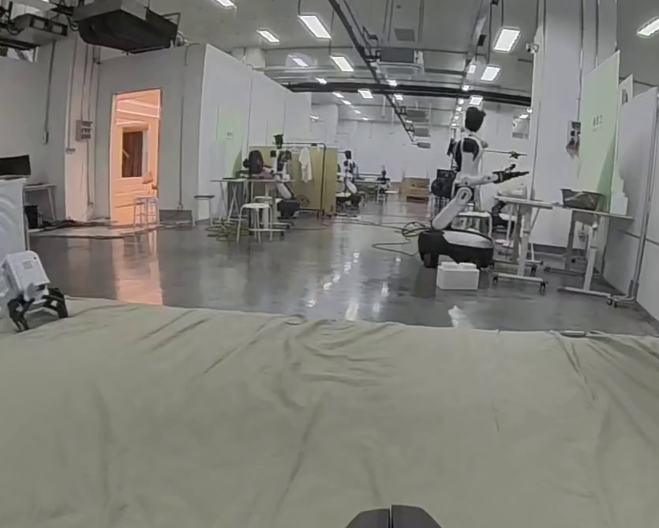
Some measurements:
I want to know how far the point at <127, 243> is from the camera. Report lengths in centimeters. Estimated at 551.9 cm.
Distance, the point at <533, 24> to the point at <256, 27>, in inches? My estimate is 176.3 in.
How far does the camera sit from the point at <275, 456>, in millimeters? Its depth is about 514 mm.
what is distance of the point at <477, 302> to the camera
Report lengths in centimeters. Maybe 309.2 cm.
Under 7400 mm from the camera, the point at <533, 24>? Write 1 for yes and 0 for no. 1
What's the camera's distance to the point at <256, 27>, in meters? Depth: 7.124 m.
